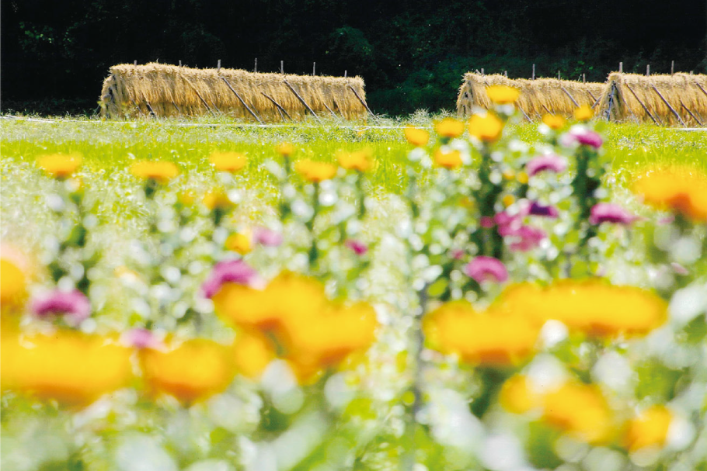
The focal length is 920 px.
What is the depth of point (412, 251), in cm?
157.4
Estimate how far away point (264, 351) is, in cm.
81.8
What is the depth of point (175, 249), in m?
1.456
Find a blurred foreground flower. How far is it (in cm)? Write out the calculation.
Position in the image: (59, 164)
Edge pixels: (36, 164), (80, 165)
Size in pixels = √((80 − 36)² + (165 − 164)²) = 44 px
Physical size ≈ 6.5 cm
Depth = focal length × physical size ÷ size in pixels = 920 × 6.5 ÷ 44 = 135.9 cm
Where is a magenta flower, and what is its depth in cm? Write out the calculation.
Position in the image: (230, 276)
Edge pixels: (201, 285), (256, 271)
Size in pixels = √((256 − 201)² + (285 − 271)²) = 57 px
Physical size ≈ 6.5 cm
Depth = focal length × physical size ÷ size in pixels = 920 × 6.5 ÷ 57 = 104.9 cm
